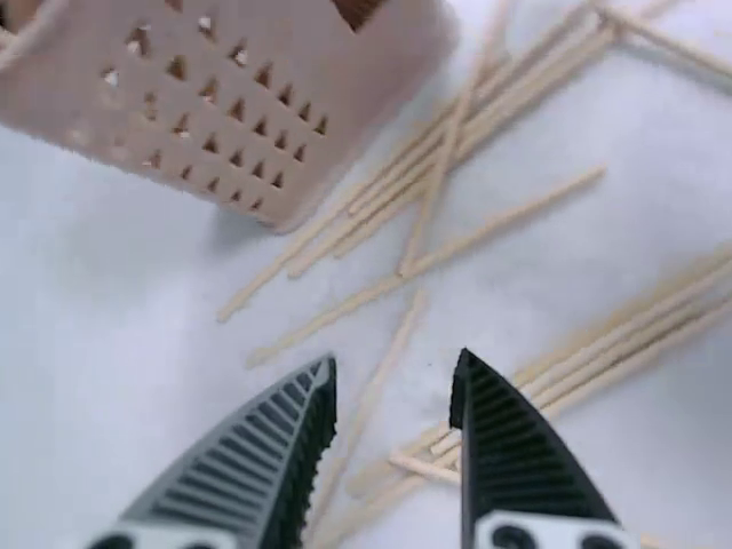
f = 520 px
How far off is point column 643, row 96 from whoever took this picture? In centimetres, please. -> 20.1
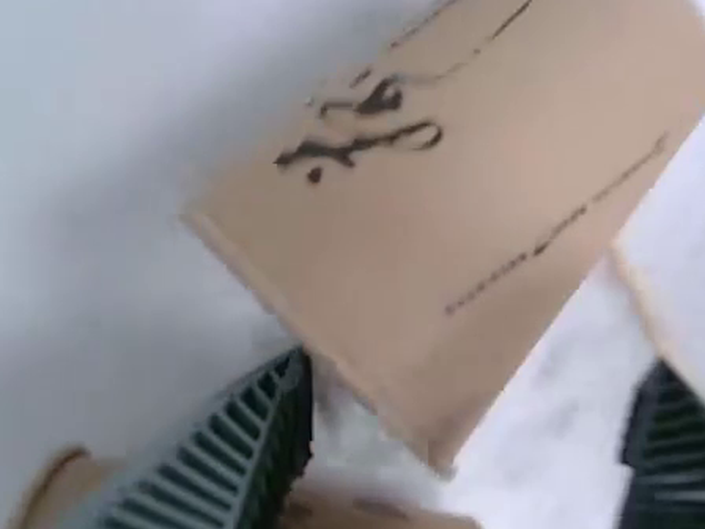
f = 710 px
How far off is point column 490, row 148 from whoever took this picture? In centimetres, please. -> 10.3
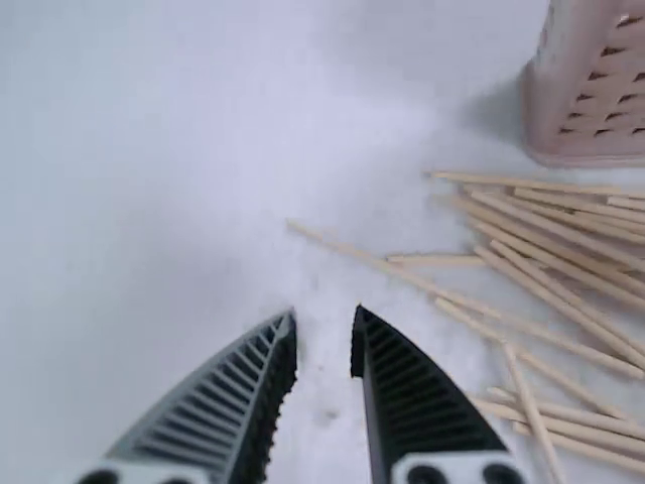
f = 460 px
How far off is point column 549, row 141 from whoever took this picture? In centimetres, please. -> 22.0
